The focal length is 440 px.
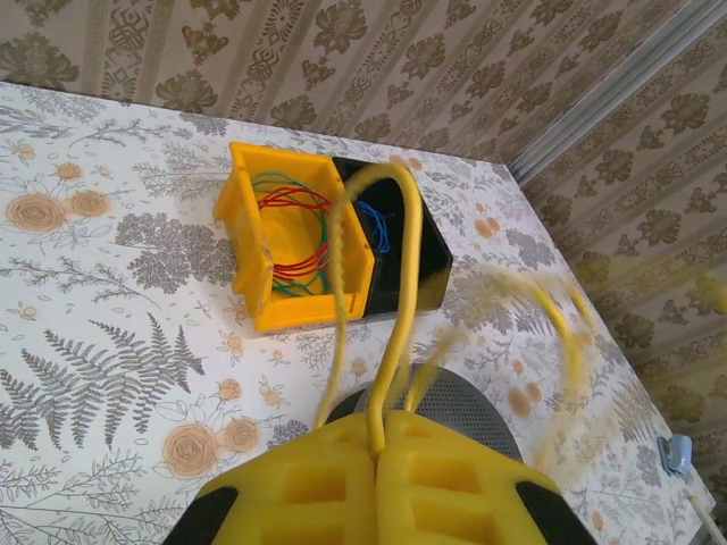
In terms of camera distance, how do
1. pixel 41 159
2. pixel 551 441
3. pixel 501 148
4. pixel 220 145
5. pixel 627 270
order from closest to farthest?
pixel 41 159 < pixel 220 145 < pixel 551 441 < pixel 627 270 < pixel 501 148

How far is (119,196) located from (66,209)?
4.8 cm

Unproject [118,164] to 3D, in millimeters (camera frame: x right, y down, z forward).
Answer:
(-249, -109, 440)

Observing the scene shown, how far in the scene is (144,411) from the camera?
13.26 inches

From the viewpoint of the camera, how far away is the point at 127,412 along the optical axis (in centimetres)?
33.0

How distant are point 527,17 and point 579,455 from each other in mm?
600

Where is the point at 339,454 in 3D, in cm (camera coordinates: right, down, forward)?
(-0.5, 3.0, 7.3)

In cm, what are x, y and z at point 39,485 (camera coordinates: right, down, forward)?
(-21.1, 13.7, 28.2)

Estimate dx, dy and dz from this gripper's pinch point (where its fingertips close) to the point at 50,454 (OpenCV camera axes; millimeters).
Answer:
(-214, 87, 200)

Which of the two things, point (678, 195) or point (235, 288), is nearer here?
point (235, 288)

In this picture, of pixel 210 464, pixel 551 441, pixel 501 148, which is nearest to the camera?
pixel 210 464

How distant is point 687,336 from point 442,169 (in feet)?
1.675

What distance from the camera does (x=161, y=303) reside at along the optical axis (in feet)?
1.275

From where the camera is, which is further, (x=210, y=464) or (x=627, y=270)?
(x=627, y=270)

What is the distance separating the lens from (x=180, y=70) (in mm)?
481

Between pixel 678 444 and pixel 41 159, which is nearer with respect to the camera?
pixel 41 159

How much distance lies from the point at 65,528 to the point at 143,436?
6.8 centimetres

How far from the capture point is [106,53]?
435mm

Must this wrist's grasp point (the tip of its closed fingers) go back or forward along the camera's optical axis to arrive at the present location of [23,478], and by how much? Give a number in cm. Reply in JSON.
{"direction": "forward", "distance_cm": 18.6}

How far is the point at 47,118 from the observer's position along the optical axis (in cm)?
42.4

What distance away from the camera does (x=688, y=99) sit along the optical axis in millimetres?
734

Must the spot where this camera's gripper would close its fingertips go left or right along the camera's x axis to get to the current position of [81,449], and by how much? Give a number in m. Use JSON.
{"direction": "left", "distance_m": 0.200}

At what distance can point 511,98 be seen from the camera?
0.755 meters

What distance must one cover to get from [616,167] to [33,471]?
36.83 inches

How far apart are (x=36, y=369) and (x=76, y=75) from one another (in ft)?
0.998

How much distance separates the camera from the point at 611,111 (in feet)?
2.720

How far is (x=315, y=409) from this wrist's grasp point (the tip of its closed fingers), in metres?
0.338
